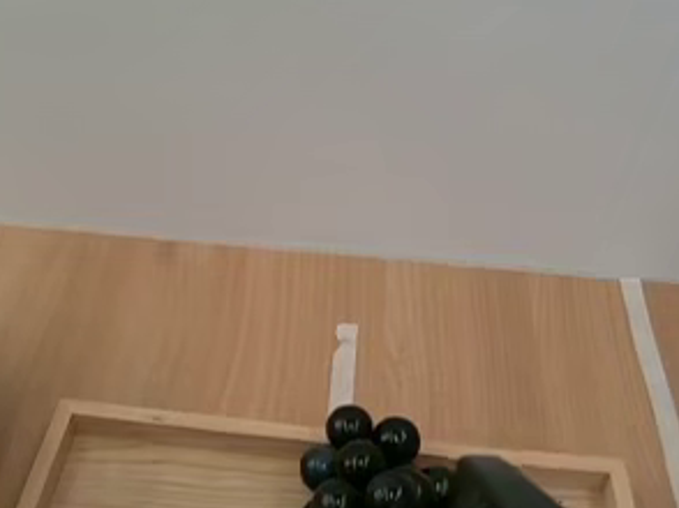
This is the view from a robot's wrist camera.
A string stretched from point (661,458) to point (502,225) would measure 15.2 centimetres.
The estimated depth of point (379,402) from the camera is 45.1 centimetres.
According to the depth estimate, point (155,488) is 39.7 centimetres from the camera.
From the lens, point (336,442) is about 38.2 centimetres away.
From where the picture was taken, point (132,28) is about 44.8 centimetres away.
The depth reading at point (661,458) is 43.5 centimetres.
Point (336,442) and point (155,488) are 8.5 centimetres apart.
